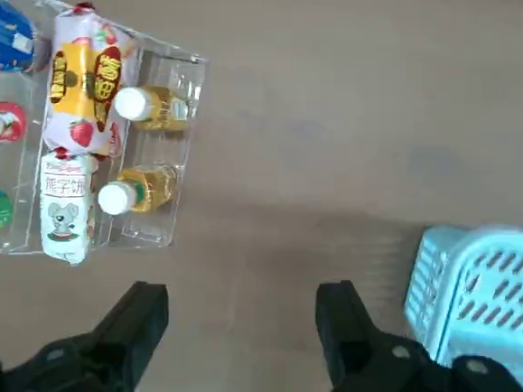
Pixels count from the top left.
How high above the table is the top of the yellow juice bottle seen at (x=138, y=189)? 6.4 inches.
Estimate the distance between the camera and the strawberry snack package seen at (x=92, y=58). 16.2 inches.
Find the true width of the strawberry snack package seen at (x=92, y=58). 3.9 inches.
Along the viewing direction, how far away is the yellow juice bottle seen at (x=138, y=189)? 18.3 inches.
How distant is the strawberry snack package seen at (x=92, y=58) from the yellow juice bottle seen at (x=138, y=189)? 6.7 inches.
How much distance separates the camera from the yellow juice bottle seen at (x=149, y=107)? 16.9 inches.
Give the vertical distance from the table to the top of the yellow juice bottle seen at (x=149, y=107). 6.4 inches.
